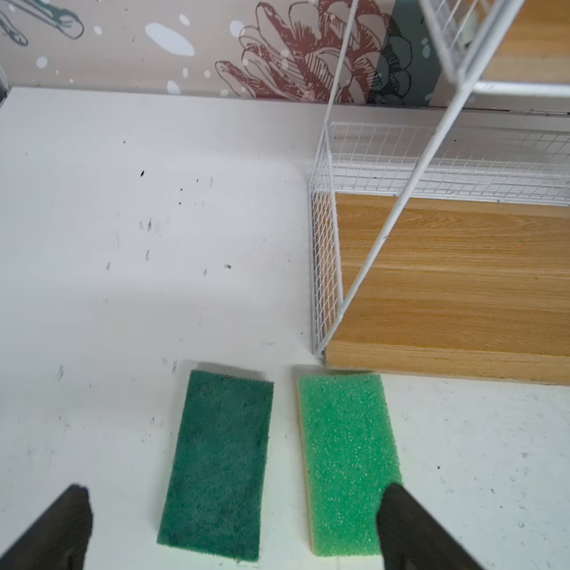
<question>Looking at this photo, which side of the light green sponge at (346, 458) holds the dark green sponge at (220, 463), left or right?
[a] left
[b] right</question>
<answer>[a]</answer>
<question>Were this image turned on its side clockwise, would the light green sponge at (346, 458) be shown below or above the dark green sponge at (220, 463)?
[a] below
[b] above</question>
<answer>[a]</answer>
